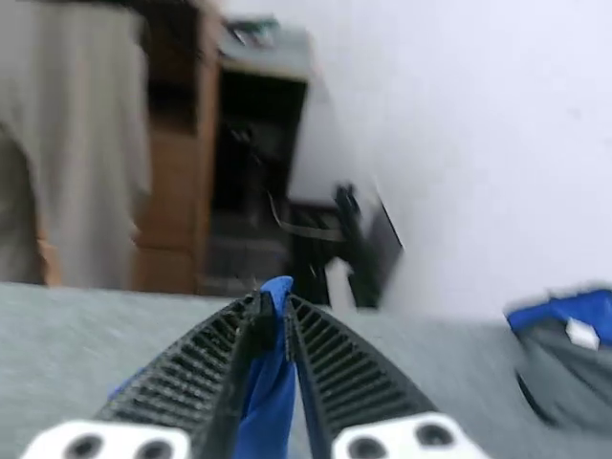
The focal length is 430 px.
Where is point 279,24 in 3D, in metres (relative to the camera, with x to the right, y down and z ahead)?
(-0.062, -0.598, 1.307)

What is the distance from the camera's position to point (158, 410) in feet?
0.28

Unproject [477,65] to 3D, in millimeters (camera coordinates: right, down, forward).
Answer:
(304, -271, 748)

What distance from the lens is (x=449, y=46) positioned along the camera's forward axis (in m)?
0.84

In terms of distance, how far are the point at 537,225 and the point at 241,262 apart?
3.241 ft

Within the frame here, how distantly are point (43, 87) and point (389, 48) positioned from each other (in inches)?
31.14

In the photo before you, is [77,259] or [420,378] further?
[77,259]

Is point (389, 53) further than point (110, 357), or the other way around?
point (389, 53)

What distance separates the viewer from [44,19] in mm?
610

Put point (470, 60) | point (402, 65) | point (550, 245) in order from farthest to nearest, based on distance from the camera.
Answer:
1. point (402, 65)
2. point (470, 60)
3. point (550, 245)

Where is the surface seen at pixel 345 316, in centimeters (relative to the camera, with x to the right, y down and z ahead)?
(5.4, 10.9, 51.5)

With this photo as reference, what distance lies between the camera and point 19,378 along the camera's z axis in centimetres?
43.2

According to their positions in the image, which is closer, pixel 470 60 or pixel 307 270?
pixel 470 60

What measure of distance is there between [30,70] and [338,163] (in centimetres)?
97.6

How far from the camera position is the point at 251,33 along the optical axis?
124.5 centimetres

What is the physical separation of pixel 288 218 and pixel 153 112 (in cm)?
66.5

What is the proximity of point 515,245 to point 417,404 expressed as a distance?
635mm

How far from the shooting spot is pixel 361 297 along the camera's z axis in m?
1.13

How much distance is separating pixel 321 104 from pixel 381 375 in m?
1.29

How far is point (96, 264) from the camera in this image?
859 mm

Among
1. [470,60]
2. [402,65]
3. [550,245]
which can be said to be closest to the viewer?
[550,245]

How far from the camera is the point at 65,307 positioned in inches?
19.67

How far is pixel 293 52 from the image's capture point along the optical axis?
123.2 cm
